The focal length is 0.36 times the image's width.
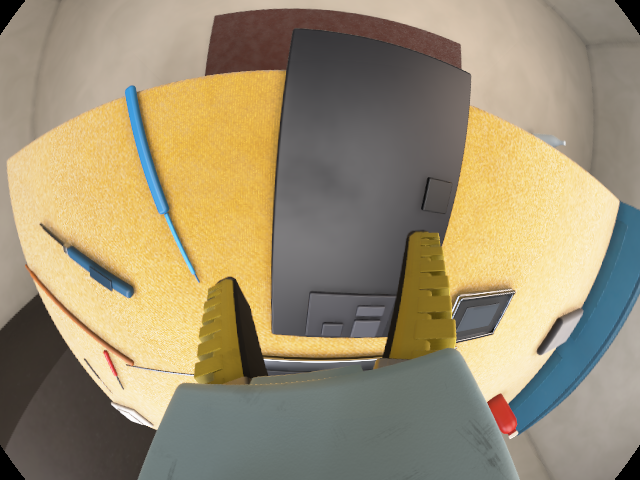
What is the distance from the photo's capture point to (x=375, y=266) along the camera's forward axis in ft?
0.916

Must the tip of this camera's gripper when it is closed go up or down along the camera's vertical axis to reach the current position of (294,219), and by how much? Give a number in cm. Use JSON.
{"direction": "up", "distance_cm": 4.4}

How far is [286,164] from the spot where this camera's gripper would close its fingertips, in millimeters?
138

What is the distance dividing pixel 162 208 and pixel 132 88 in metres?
0.165

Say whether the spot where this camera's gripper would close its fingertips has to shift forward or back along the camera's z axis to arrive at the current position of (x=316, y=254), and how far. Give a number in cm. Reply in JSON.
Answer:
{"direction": "forward", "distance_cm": 13.0}

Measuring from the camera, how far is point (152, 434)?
1.014 metres

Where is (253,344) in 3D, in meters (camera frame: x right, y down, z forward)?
(-0.031, 0.049, 0.097)

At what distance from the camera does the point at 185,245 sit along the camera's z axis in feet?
0.865

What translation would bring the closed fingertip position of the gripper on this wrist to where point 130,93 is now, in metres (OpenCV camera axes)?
(-0.234, -0.201, 0.031)

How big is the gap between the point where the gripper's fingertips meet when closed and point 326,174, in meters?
0.131

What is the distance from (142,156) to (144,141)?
1.9cm

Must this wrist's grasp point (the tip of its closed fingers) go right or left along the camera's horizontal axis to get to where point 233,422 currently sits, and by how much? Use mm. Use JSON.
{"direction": "left", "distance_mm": 21}

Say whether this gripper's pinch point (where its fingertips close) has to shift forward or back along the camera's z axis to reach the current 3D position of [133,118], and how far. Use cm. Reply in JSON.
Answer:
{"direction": "forward", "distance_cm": 4.5}

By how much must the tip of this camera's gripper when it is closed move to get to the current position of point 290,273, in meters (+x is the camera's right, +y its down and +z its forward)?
(-0.037, 0.019, 0.138)

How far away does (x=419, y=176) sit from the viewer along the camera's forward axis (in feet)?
0.779

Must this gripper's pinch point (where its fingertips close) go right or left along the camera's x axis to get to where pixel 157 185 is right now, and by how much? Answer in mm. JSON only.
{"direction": "left", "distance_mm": 197}

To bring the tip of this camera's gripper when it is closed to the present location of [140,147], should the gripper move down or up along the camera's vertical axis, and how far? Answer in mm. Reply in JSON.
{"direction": "up", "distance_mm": 133}

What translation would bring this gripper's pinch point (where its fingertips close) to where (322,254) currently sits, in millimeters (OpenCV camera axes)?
(2, -5, 130)

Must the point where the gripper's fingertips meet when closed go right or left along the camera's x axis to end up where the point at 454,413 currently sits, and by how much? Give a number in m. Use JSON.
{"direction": "right", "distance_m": 0.023}
